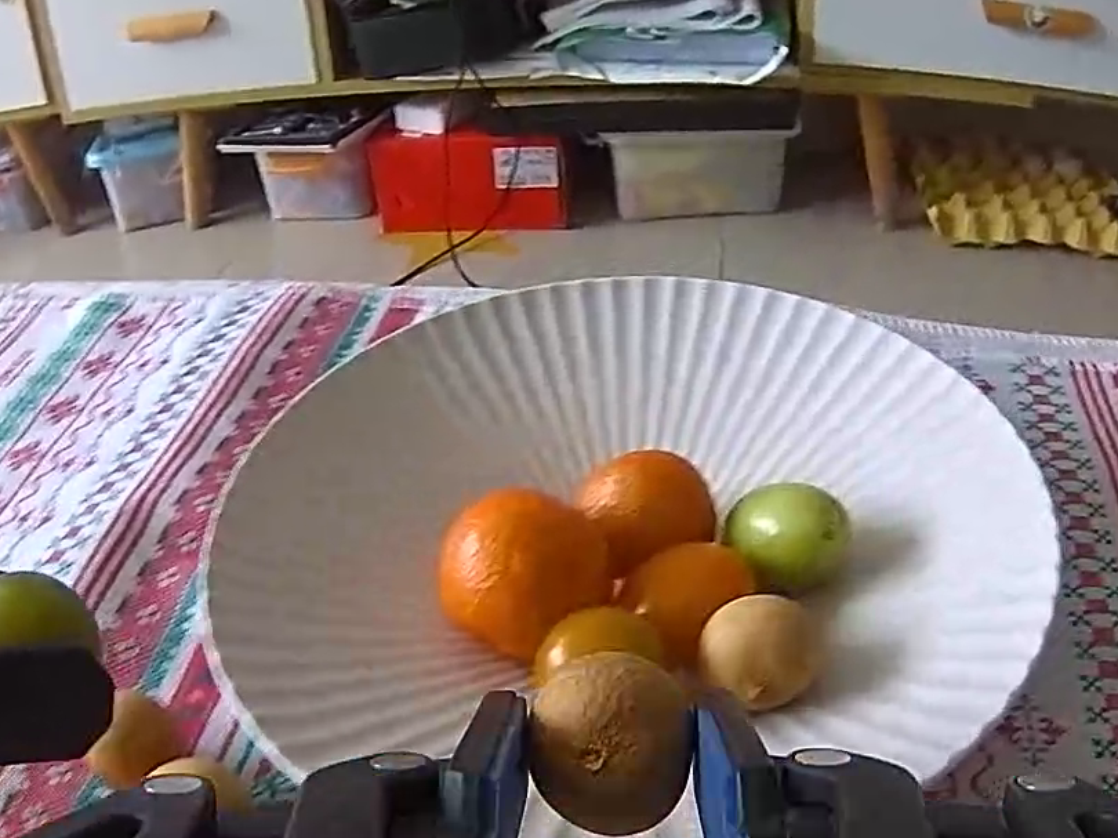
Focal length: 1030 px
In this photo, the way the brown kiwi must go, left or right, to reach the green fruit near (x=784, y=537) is right.
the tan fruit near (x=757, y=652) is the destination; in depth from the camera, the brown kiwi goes farther
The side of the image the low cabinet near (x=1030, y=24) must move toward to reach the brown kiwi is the left.
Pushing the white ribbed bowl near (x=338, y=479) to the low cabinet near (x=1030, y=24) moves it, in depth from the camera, farther
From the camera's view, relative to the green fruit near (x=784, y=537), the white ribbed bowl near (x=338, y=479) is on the left.
